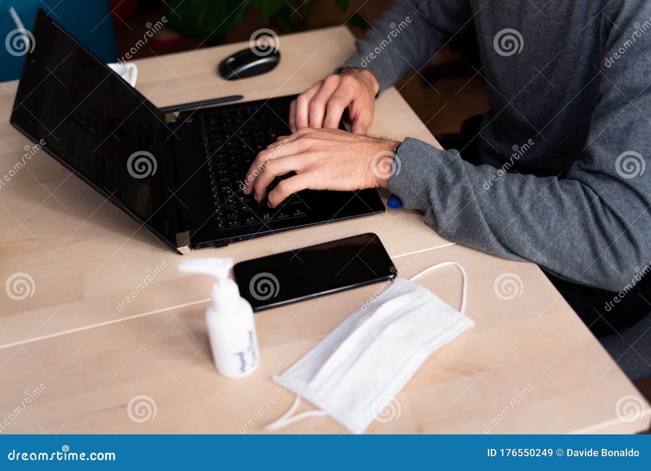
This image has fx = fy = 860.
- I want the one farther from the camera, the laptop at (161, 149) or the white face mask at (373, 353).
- The laptop
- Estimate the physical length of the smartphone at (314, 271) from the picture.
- 139 millimeters
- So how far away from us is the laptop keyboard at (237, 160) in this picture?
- 903 millimeters
